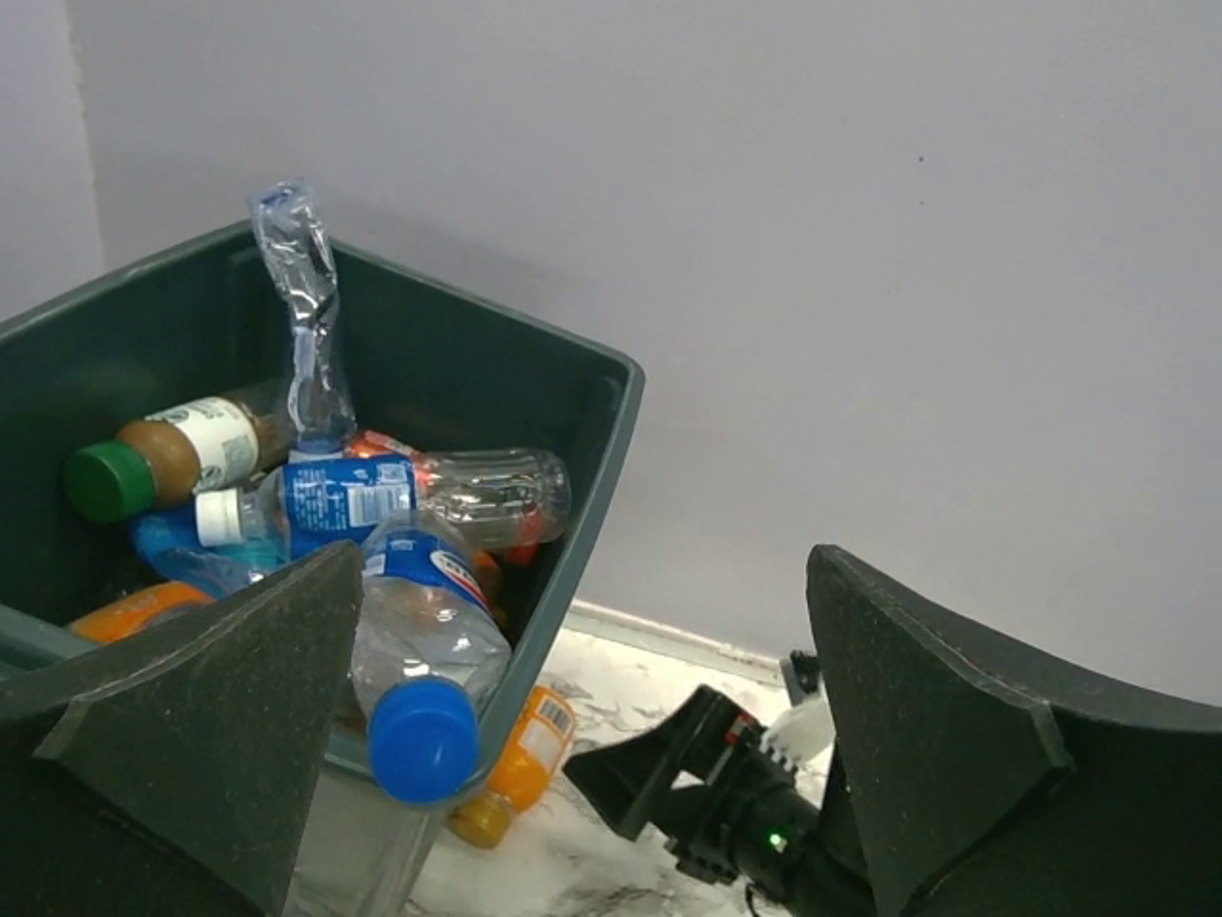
What length does the bottle at (205,444) have (inches)? Answer in a sentence. The true length of the bottle at (205,444), not its pixel size, is 5.0 inches.
How wide is the bottle at (205,444) from the gripper's point of view (inches)? Answer in a sentence. In reality, the bottle at (205,444) is 1.9 inches wide.
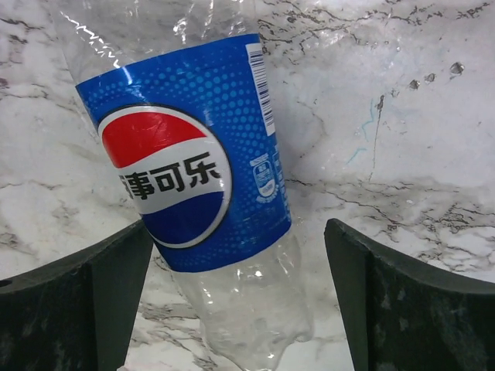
How wide is the blue label at (182,119) from the gripper's point of view (inches)? Answer in a sentence. In reality, the blue label at (182,119) is 2.2 inches wide.
